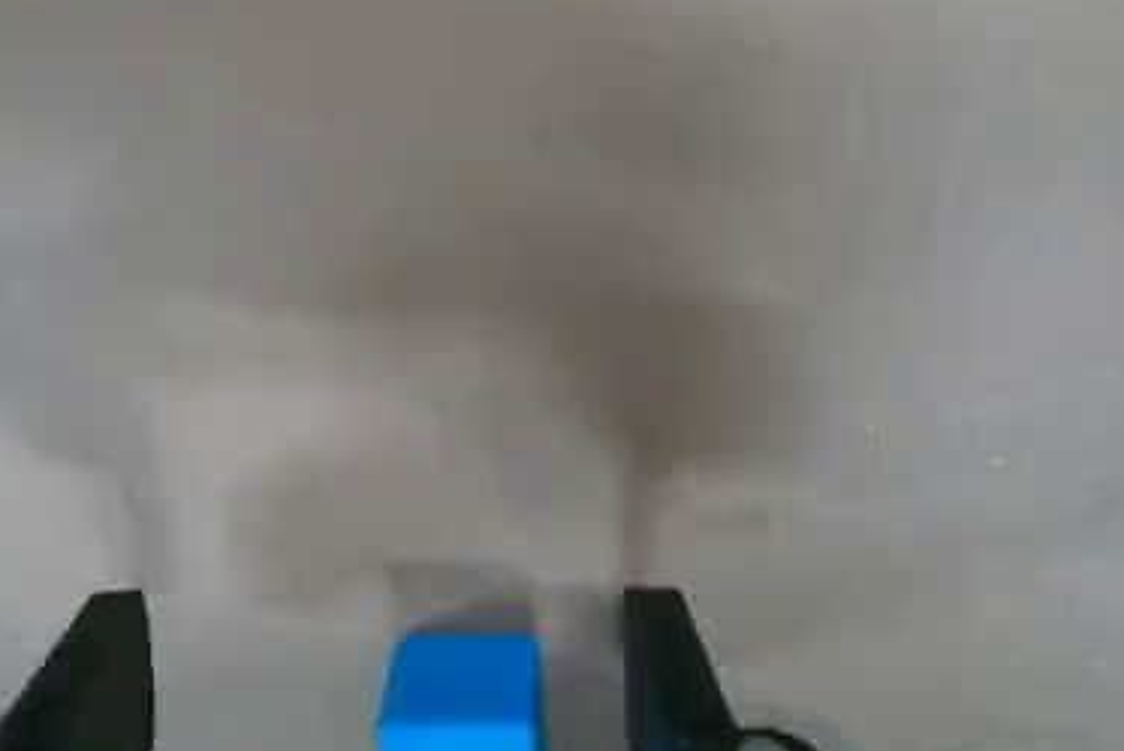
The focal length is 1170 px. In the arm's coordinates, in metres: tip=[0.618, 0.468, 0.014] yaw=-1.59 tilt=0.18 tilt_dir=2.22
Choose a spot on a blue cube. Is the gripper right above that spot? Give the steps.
Blue cube: pixel (465, 734)
Going straight down, the gripper lands at: (395, 622)
Gap right in the picture ≈ 0.011 m
Gap up in the picture ≈ -0.004 m
Picture right, in the arm's axes = (cos(yaw), sin(yaw)) = (cos(-1.59), sin(-1.59)) = (-0.019, -1.000)
Picture up, in the arm's axes = (-sin(yaw), cos(yaw)) = (1.000, -0.019)
Move = gap right × picture right + gap up × picture up = 0.011 × (-0.019, -1.000) + (-0.004) × (1.000, -0.019) = (-0.004, -0.011) m
Target = tip + move = (0.618, 0.468) + (-0.004, -0.011) = (0.614, 0.457) m
Length of the move = √((-0.004)² + (-0.011)²) = 0.012 m
Lined up (within 0.02 m)? 0.012 < 0.02, so yes
